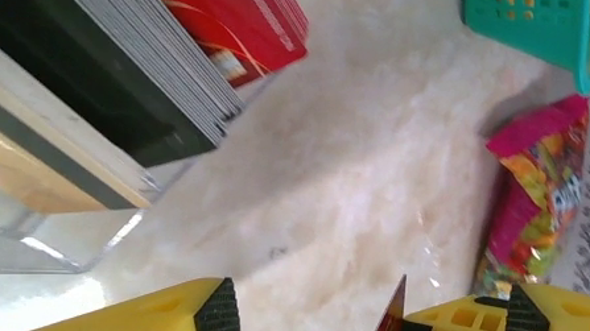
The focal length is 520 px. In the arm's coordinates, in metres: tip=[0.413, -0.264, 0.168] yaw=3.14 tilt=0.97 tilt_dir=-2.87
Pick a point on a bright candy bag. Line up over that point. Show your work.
Bright candy bag: pixel (535, 191)
Where the gripper would land: (91, 187)
Error right in the image ≈ 0.376 m
Error up in the image ≈ -0.117 m
Image right, in the arm's axes = (cos(yaw), sin(yaw)) = (cos(3.14), sin(3.14)) = (-1.000, 0.002)
Image up, in the arm's axes = (-sin(yaw), cos(yaw)) = (-0.002, -1.000)
Move = error right × image right + error up × image up = 0.376 × (-1.000, 0.002) + (-0.117) × (-0.002, -1.000) = (-0.376, 0.118) m
Goal = tip + move = (0.413, -0.264) + (-0.376, 0.118) = (0.037, -0.146) m
Distance to move = √((-0.376)² + 0.118²) = 0.394 m
Lined up before moving (within 0.02 m)? 0.394 ≥ 0.02, so no
